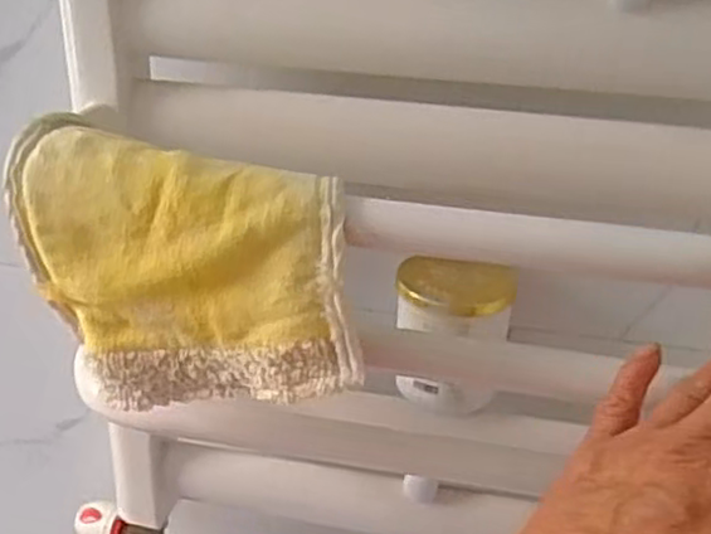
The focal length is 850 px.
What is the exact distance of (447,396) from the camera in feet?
1.717

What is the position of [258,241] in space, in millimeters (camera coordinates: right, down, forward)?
(-40, -11, 355)

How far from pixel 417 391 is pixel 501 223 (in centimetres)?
20.0

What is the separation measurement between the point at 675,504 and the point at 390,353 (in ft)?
0.962

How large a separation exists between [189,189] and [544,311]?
0.297 meters

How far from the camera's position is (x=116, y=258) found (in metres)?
0.374

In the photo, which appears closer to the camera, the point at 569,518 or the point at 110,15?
the point at 569,518

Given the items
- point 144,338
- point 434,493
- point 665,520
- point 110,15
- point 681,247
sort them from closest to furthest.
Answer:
point 665,520 < point 681,247 < point 144,338 < point 110,15 < point 434,493

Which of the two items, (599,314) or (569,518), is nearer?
(569,518)

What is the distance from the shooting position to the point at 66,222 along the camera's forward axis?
0.376 m

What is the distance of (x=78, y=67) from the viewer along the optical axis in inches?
19.29

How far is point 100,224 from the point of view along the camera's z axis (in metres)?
0.375

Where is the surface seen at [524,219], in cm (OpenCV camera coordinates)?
(7.2, -2.0, 35.9)

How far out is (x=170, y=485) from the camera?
0.618m

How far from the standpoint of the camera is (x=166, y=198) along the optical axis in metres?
0.363

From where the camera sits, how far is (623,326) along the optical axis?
0.561 m

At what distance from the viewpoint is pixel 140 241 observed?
1.222ft

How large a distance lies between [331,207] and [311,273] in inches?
1.14

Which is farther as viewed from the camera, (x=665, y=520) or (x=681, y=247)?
(x=681, y=247)

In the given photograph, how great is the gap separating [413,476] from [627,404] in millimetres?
251

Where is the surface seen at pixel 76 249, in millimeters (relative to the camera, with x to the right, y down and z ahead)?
(-124, -8, 378)

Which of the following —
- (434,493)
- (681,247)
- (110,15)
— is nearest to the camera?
(681,247)

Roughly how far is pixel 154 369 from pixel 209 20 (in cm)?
19.8
